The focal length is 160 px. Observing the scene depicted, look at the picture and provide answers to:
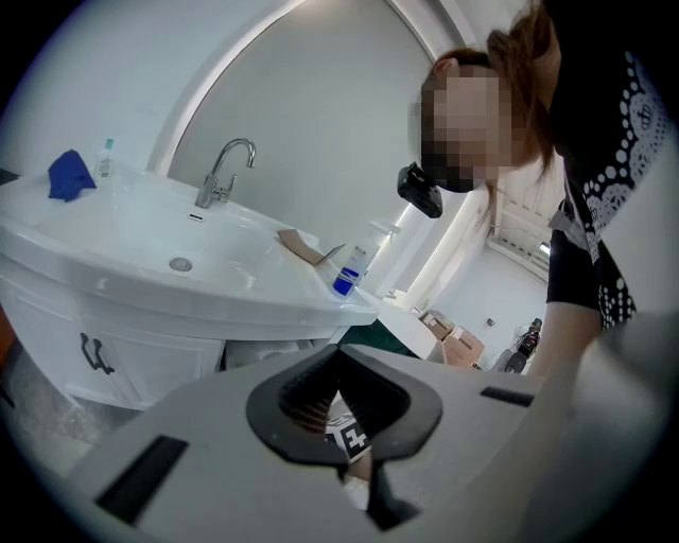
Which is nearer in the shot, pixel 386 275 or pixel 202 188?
pixel 202 188

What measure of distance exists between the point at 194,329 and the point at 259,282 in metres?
0.243

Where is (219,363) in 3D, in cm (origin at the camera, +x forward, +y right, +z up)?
(30.1, -28.3, -22.7)

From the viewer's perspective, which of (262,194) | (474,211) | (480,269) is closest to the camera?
(262,194)

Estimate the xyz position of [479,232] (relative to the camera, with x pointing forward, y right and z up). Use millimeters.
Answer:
(2219, 2490, 638)

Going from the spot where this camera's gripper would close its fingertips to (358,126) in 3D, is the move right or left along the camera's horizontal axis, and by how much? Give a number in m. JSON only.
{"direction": "right", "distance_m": 0.114}

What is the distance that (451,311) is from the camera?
3.033 meters

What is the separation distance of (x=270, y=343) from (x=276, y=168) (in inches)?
29.59

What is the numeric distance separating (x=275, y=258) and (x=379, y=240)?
333 mm

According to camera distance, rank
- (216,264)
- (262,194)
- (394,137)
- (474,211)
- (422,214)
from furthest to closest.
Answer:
(474,211)
(422,214)
(394,137)
(262,194)
(216,264)

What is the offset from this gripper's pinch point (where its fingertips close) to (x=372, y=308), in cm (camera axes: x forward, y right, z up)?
(33.8, 9.7, -5.9)

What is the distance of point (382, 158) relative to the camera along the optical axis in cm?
91.8

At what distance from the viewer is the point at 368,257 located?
1.371 feet

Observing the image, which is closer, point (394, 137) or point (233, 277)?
point (233, 277)

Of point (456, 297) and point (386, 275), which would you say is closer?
point (386, 275)

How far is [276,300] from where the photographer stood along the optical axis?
252 millimetres

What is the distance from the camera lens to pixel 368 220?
3.792 ft

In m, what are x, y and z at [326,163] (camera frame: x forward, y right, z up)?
(0.778, -0.056, 0.575)

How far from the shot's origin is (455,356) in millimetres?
1771

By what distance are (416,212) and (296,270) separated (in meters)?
1.248

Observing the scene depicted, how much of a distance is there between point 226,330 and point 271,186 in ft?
2.293

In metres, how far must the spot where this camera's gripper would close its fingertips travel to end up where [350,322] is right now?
0.294

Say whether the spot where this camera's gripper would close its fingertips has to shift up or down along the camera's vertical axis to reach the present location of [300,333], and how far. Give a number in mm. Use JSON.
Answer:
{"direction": "down", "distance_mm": 109}

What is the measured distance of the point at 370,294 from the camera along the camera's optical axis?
140.2cm

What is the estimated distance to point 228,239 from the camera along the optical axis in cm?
45.7

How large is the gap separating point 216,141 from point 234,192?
0.809ft

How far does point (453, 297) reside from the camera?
3061mm
